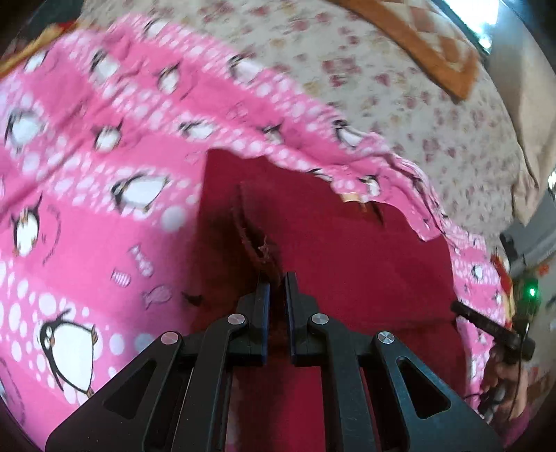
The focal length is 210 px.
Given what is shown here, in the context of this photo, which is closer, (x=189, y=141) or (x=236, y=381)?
(x=236, y=381)

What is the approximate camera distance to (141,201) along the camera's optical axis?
147 mm

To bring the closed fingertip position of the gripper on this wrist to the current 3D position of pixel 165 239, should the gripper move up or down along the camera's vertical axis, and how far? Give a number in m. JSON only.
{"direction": "up", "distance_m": 0.026}

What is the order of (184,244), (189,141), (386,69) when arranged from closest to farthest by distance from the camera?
(184,244) → (189,141) → (386,69)

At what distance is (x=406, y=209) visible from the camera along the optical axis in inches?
14.12

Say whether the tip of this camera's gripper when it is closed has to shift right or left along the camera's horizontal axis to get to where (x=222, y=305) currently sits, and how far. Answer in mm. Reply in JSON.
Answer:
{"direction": "left", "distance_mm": 33}

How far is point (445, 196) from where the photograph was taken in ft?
1.314

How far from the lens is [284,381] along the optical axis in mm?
108

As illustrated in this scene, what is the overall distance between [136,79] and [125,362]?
0.330 m

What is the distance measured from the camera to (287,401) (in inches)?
3.97

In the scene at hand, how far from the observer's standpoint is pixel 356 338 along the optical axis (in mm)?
69

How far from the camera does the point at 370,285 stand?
0.172 metres

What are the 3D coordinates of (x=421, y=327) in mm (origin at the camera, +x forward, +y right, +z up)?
(177, 163, -110)

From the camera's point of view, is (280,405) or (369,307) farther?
(369,307)

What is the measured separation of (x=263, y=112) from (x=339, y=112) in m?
0.113

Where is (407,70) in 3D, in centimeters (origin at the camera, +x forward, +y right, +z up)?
(27.3, 26.2, 31.0)

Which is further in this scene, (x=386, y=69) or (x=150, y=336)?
(x=386, y=69)

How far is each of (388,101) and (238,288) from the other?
40.0cm

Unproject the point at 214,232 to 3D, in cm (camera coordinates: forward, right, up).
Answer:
(15.4, -4.5, -0.3)

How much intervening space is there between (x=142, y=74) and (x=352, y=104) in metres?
0.341

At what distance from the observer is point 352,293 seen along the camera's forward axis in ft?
0.520

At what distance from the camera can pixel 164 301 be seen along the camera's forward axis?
4.64 inches

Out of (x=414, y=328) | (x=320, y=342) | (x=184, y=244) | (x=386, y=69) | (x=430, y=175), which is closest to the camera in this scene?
(x=320, y=342)

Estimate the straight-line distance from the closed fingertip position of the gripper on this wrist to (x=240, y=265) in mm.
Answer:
27

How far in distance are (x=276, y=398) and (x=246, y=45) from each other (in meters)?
0.434

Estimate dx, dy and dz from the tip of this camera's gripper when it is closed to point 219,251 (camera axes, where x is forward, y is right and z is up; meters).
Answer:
(0.017, -0.039, 0.018)

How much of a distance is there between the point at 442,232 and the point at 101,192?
0.625 meters
